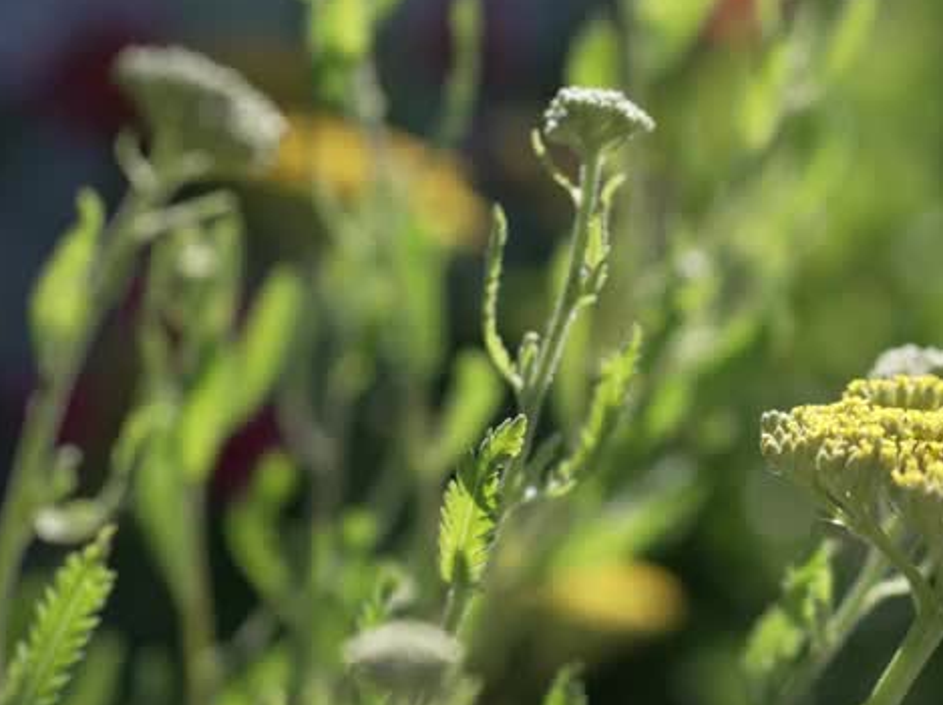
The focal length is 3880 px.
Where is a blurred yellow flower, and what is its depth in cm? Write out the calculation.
Location: (354, 169)
Opposite edges: (282, 141), (489, 209)
Size in the image = sqrt((489 - 282)^2 + (209 - 141)^2) = 218 px
Actual size: about 4.9 cm
Depth = focal length * actual size / size in the image = 3880 * 4.9 / 218 = 87.2 cm
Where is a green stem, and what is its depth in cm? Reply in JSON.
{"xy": [1, 617], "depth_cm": 53.4}
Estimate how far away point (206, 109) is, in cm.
57.1
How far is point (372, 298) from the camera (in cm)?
68.7
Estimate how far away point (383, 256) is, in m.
0.687
